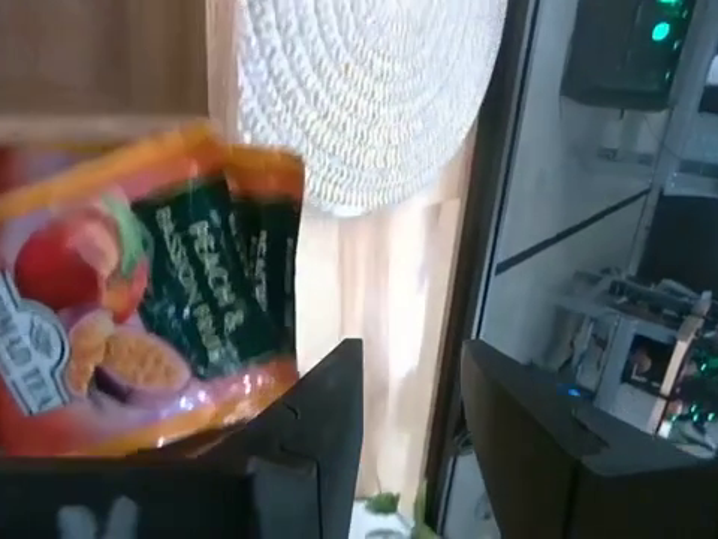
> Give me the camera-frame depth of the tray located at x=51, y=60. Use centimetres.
12.2 cm.
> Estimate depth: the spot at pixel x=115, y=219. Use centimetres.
10.5 cm.
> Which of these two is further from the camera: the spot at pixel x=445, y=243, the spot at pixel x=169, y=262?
The spot at pixel x=445, y=243.
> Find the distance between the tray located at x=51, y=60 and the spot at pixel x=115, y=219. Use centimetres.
5.1 cm.
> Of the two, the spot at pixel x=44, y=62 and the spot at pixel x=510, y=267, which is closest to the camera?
The spot at pixel x=44, y=62.
